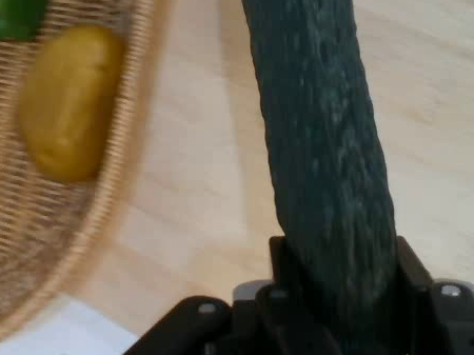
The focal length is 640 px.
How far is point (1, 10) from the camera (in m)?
0.369
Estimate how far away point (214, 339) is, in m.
0.131
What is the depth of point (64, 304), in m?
0.391
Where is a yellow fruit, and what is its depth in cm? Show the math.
Position in the image: (67, 94)
Endpoints: (50, 178), (82, 26)
Size in the image = √((82 − 50)² + (178 − 26)²) = 155 px
Actual size ≈ 8.7 cm
Distance from the camera = focal length × actual size / size in the image = 640 × 8.7 / 155 = 35.9 cm
